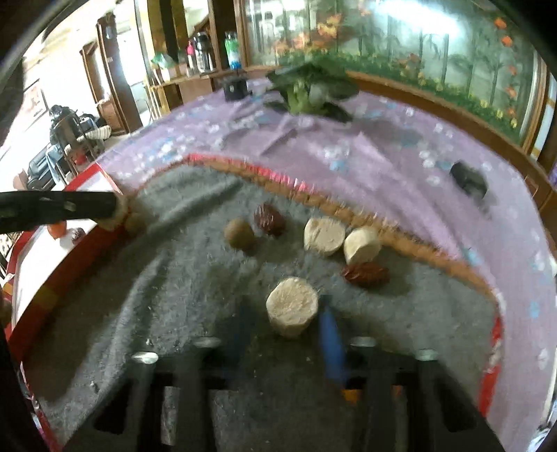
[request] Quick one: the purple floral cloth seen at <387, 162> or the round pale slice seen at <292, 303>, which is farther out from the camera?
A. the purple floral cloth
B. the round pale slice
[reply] A. the purple floral cloth
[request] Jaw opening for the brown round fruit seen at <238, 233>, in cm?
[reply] 1.9 cm
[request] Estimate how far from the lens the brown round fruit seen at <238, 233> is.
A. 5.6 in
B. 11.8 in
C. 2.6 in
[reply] A. 5.6 in
